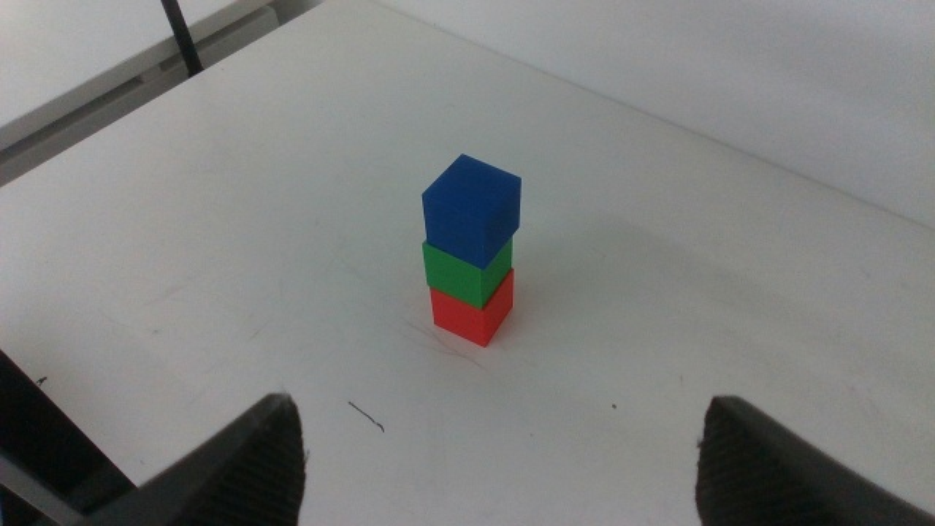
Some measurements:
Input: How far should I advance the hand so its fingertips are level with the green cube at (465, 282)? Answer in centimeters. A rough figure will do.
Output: 36 cm.
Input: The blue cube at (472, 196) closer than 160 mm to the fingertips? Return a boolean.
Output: False
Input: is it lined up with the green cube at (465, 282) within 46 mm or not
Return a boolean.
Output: False
